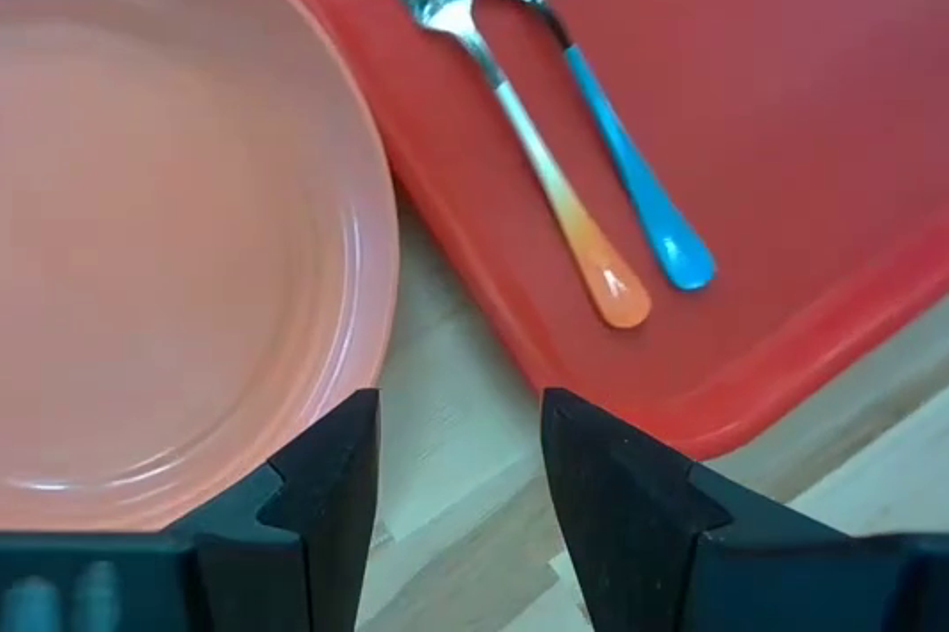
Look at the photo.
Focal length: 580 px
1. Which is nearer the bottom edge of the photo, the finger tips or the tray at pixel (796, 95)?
the finger tips
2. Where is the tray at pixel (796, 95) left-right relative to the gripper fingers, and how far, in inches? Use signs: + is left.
-6.2
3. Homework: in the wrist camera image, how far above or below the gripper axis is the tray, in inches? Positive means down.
-2.4
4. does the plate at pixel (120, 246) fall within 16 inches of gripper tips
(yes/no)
yes
